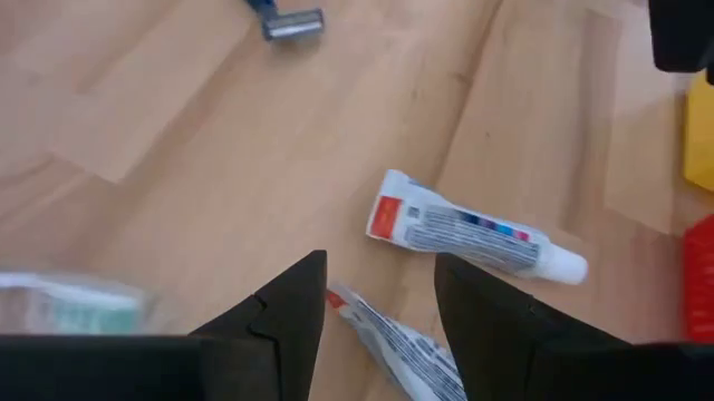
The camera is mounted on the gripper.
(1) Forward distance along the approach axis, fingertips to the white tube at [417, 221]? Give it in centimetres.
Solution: 5.4 cm
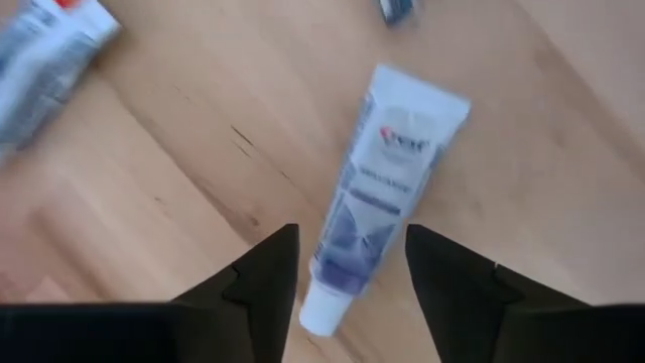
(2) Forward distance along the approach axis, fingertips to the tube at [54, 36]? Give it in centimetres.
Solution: 4.5 cm
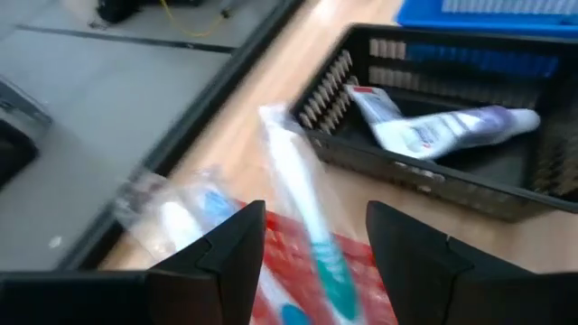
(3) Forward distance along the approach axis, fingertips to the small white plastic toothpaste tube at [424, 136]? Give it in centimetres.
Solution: 7.8 cm
